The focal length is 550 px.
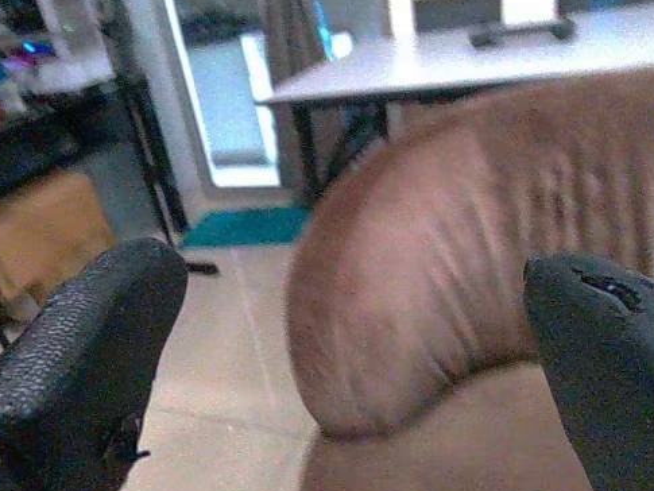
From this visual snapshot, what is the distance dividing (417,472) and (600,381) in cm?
60.7

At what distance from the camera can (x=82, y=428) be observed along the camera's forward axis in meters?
0.065

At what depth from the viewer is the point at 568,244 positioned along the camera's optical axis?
0.715 m

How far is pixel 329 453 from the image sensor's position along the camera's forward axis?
700 millimetres

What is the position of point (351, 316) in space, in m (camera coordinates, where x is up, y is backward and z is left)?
(-0.082, -0.646, -0.029)

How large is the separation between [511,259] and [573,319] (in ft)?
2.233

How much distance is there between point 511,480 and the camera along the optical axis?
59.8cm

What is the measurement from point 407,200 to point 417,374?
0.724 ft

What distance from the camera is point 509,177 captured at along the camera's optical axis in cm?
73.0

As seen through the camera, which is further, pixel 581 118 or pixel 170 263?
pixel 581 118

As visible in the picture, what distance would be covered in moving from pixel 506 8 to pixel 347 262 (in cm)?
105.8

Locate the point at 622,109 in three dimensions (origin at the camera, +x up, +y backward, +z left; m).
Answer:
(0.174, -0.706, -0.378)

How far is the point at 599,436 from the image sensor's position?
0.262 ft

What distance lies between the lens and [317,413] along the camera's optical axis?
0.688m

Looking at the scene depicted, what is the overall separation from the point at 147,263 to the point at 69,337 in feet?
0.088

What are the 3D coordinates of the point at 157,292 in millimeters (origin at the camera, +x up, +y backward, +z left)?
(-8, -91, 28)

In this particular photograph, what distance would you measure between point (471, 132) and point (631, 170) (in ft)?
0.663

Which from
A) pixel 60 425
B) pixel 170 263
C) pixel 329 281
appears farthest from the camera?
pixel 329 281

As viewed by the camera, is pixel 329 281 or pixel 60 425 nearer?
pixel 60 425

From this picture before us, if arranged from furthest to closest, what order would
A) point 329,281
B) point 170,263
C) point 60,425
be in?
point 329,281 → point 170,263 → point 60,425

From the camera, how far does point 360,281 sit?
0.655 metres

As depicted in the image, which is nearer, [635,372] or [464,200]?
[635,372]

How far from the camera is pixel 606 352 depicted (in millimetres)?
76
